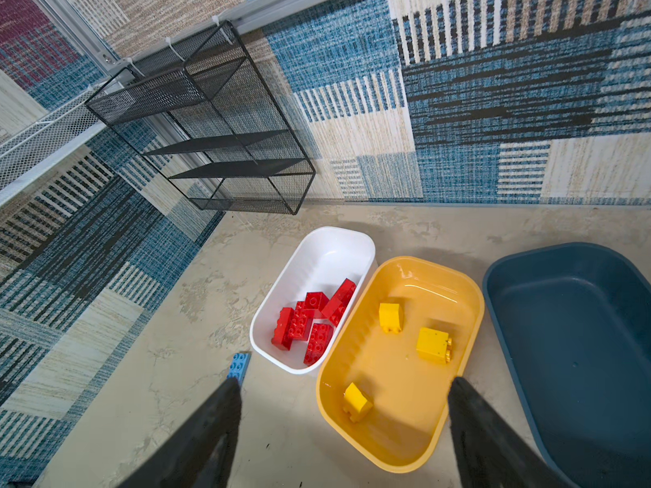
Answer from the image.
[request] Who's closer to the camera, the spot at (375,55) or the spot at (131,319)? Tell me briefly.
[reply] Pretty sure it's the spot at (375,55).
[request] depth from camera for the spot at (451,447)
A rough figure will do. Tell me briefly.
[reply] That's 325 millimetres.
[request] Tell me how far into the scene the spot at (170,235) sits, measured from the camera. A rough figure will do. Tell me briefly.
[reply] Looks like 808 millimetres.
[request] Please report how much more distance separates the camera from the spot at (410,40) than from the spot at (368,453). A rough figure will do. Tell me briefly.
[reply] The spot at (410,40) sits 74 millimetres further back.
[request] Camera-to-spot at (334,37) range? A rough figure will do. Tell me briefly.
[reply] Its depth is about 419 millimetres.
